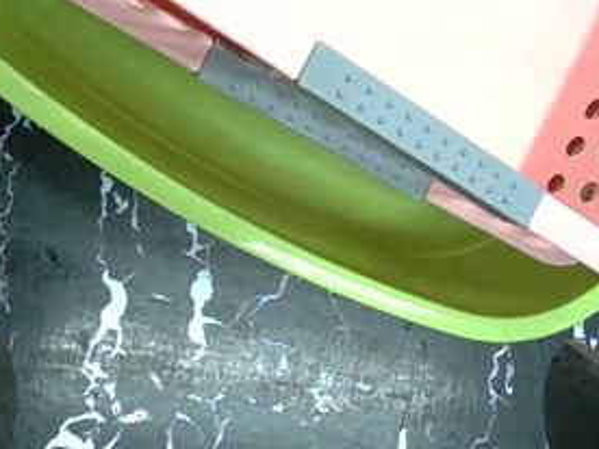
Of the pair the spot at pixel (33, 20) and the spot at pixel (330, 328), the one farther out is the spot at pixel (330, 328).
In this image, the depth of the spot at pixel (580, 235) is roughly 256 millimeters.
The spot at pixel (98, 105) sits 314 millimeters from the camera.
The camera is separated from the spot at pixel (380, 361) by 386 millimeters.
The depth of the spot at pixel (153, 144) is 318 millimeters.
From the viewpoint of this photo, the spot at pixel (51, 144) is 343 millimeters away.
Taking depth into account, the spot at pixel (330, 328) and the spot at pixel (33, 20) are 163 millimeters apart.
Straight-line distance, the spot at pixel (98, 105) to the spot at pixel (380, 361): 156 millimeters.
